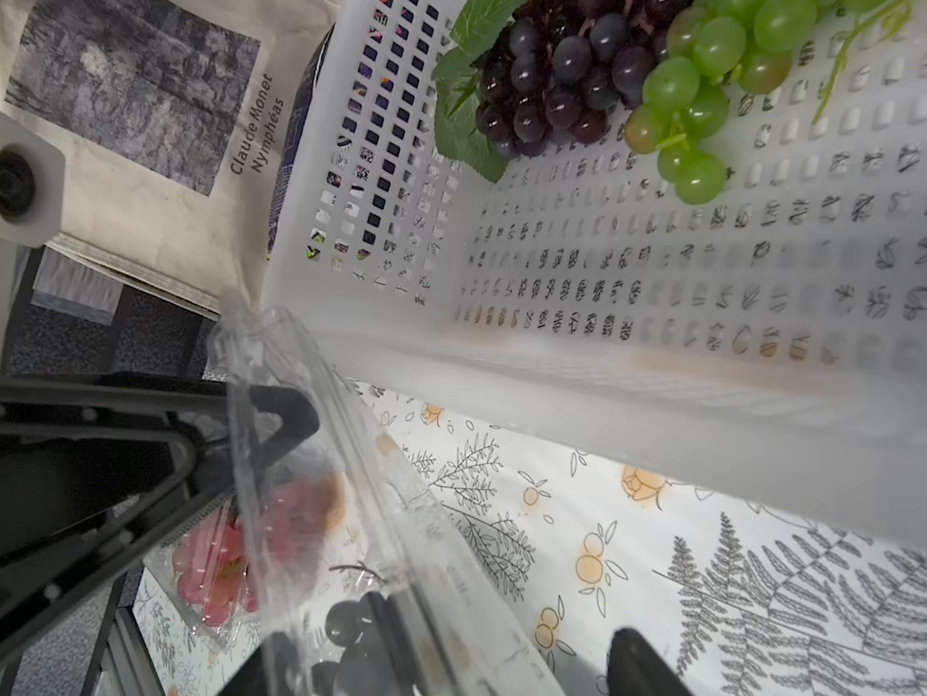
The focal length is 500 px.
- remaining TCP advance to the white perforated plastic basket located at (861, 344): 9.5 cm
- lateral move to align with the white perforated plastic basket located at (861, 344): 14.0 cm right
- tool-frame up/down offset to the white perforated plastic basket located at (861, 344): 2.1 cm up
